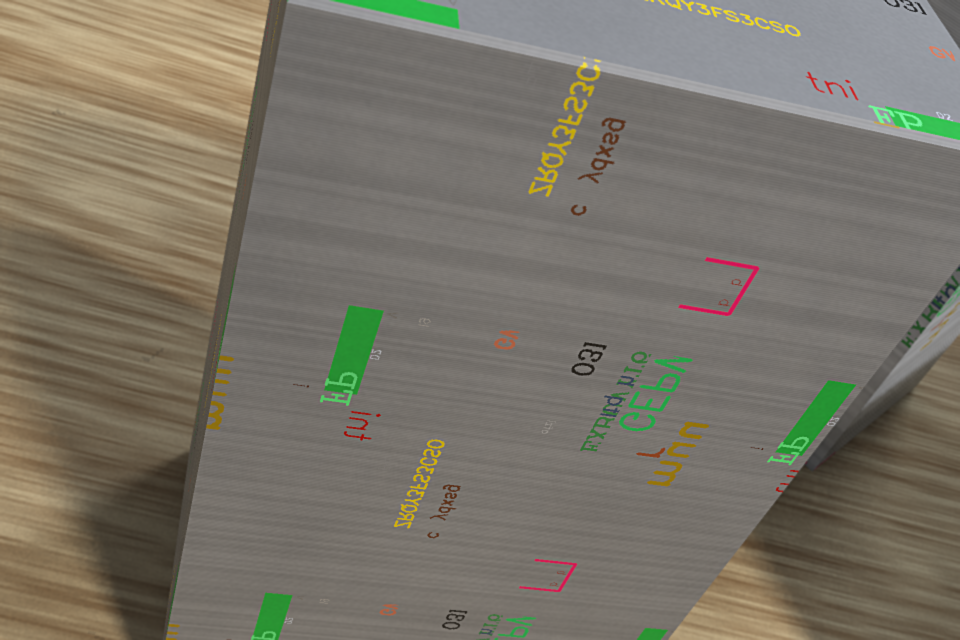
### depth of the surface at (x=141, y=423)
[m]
0.263 metres

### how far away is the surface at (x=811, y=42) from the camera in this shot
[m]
0.143 metres

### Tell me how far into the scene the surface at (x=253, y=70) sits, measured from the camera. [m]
0.373 metres

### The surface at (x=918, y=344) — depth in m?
0.287 metres

